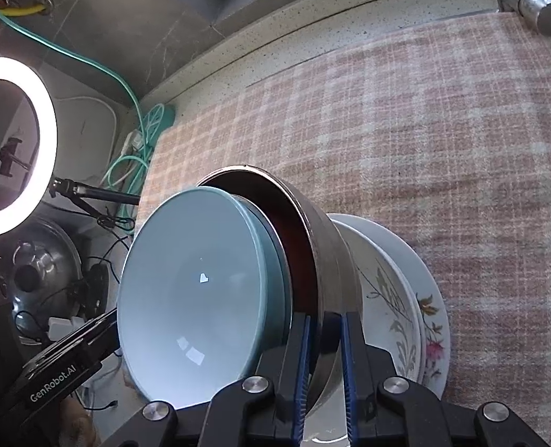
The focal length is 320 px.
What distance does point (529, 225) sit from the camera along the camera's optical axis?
176mm

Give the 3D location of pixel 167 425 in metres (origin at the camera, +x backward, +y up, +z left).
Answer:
(-0.063, -0.046, 0.027)

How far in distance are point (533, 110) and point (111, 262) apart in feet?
2.380

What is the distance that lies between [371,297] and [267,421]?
16.4 cm

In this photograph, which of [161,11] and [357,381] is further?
[161,11]

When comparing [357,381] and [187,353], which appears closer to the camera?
[357,381]

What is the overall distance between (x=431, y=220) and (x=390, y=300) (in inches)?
2.93

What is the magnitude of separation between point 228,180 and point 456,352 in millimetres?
184

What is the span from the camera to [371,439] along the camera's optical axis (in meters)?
0.060

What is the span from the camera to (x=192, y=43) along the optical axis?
530 mm

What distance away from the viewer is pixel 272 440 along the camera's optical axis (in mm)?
62

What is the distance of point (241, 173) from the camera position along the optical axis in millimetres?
153

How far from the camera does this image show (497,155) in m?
0.202

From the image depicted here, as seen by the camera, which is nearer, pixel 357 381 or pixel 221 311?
pixel 357 381

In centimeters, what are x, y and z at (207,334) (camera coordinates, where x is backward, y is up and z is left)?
(-14.9, -5.3, 3.4)

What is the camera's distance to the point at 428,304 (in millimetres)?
184

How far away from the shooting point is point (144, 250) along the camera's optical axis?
0.169m

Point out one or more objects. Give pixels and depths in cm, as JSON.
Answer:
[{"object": "white plate", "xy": [434, 293], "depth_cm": 18.4}]
